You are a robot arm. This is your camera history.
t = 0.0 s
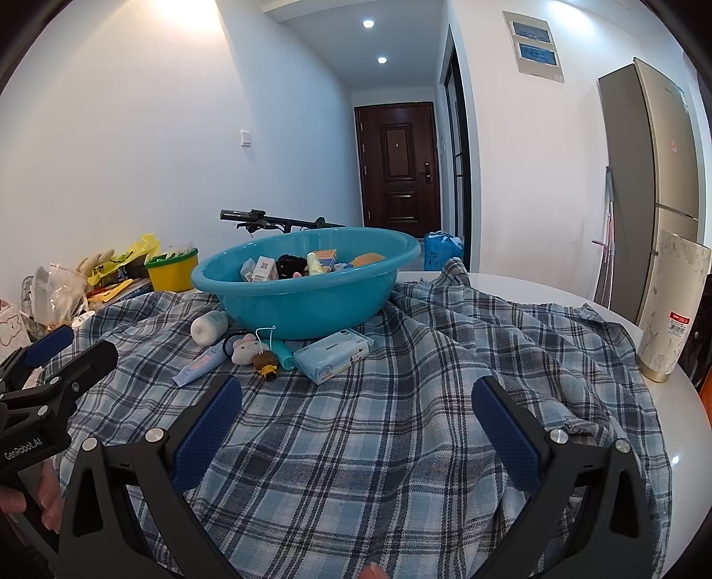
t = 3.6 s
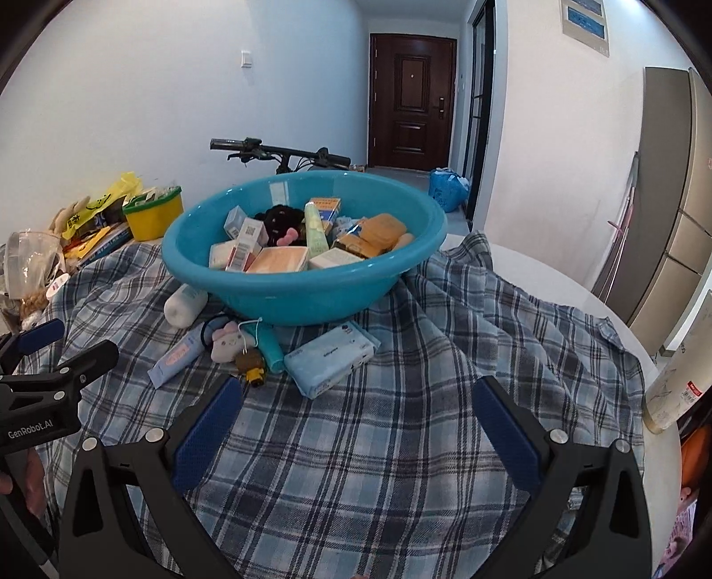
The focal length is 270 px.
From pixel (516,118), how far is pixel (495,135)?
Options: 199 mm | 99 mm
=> 199 mm
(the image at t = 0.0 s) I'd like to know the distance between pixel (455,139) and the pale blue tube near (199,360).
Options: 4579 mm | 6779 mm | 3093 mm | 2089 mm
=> 3093 mm
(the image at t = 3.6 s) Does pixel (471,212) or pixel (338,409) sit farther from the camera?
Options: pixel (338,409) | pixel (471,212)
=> pixel (471,212)
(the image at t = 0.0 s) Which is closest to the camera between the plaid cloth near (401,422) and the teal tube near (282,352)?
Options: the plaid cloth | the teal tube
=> the plaid cloth
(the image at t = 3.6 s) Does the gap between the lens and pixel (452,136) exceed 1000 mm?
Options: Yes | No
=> Yes
